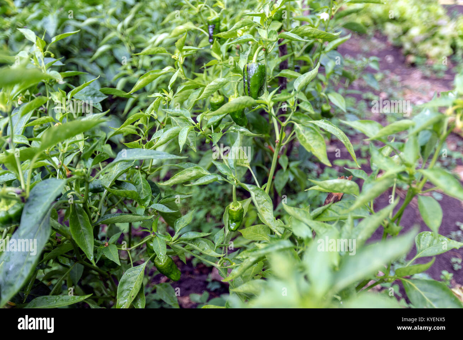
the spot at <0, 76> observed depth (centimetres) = 36.7
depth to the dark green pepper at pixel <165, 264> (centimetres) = 59.3
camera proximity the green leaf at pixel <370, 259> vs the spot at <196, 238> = green leaf at pixel <370, 259>
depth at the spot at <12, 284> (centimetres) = 40.6
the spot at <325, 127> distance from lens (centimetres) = 50.9
